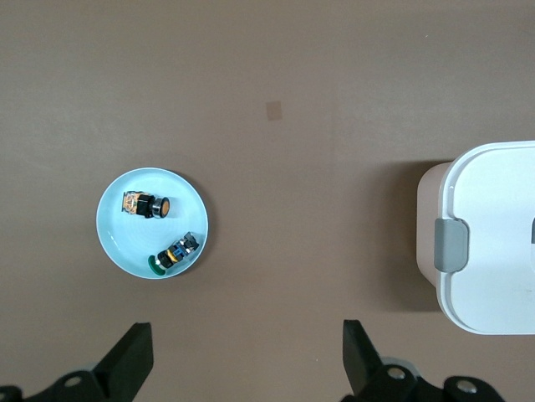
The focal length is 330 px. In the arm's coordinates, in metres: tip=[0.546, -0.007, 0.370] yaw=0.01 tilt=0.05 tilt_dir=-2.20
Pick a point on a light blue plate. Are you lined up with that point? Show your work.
Light blue plate: pixel (130, 238)
Spot straight below the gripper: (270, 212)
Gap right in the picture ≈ -0.239 m
Gap up in the picture ≈ -0.039 m
Picture right, in the arm's axes = (cos(yaw), sin(yaw)) = (cos(0.01), sin(0.01)) = (1.000, 0.010)
Picture up, in the arm's axes = (-sin(yaw), cos(yaw)) = (-0.010, 1.000)
Move = gap right × picture right + gap up × picture up = -0.239 × (1.000, 0.010) + (-0.039) × (-0.010, 1.000) = (-0.239, -0.041) m
Target = tip + move = (0.546, -0.007) + (-0.239, -0.041) = (0.307, -0.048) m
Length of the move = √((-0.239)² + (-0.041)²) = 0.242 m
Lined up (within 0.02 m)? 0.242 ≥ 0.02, so no
